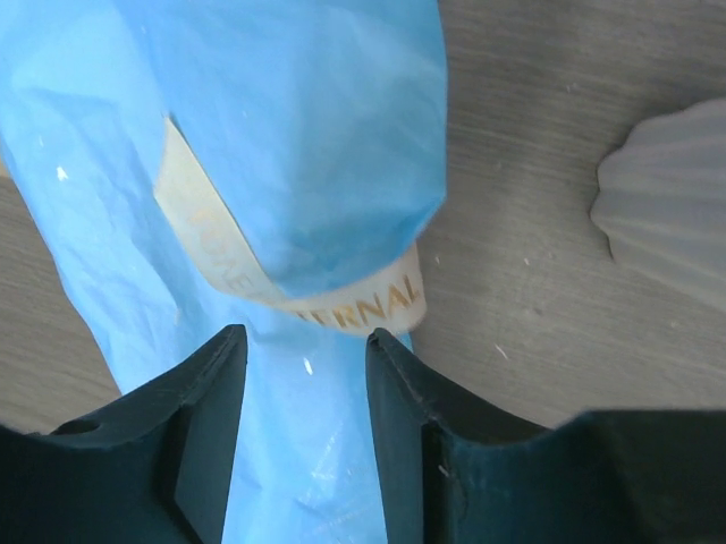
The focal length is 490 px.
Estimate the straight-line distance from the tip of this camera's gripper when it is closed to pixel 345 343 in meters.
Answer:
0.058

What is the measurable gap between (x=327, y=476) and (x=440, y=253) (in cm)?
12.5

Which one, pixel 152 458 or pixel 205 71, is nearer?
pixel 152 458

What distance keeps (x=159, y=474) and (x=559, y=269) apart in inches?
9.30

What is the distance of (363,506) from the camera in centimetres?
22.3

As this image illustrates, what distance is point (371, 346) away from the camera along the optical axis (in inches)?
5.19

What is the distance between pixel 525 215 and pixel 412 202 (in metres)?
0.102

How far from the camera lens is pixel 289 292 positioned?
192 millimetres

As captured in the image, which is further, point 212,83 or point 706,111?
point 706,111

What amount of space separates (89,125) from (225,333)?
12.5cm

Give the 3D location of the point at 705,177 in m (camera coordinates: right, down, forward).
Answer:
(0.106, -0.029, 0.163)

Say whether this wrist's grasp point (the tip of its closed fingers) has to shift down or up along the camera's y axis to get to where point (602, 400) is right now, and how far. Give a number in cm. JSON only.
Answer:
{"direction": "down", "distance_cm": 4.9}

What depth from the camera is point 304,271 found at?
0.191m

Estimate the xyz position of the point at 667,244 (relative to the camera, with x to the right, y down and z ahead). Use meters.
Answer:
(0.107, -0.010, 0.184)

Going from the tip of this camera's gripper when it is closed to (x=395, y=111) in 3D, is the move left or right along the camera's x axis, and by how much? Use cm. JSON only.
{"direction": "right", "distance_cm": 2.8}

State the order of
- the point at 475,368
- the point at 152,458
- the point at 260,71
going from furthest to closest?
the point at 475,368
the point at 260,71
the point at 152,458

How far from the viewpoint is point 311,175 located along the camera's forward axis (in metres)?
0.176

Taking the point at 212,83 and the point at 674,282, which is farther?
the point at 674,282

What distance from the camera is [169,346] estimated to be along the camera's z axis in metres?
0.215

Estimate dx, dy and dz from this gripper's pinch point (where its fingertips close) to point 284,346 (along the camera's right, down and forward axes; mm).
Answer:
(-16, 13, 66)

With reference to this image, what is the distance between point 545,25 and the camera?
239 millimetres

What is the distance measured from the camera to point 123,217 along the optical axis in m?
0.202

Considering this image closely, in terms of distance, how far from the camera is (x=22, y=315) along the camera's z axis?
11.56 inches

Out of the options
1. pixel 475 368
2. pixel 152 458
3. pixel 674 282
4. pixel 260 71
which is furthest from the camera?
pixel 475 368

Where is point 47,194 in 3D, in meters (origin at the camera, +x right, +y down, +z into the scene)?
(-0.137, -0.034, 0.200)

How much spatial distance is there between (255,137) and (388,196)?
0.052m

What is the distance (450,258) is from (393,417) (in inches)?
6.79
